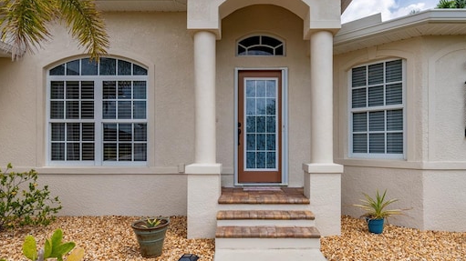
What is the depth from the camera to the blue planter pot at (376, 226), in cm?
510.2
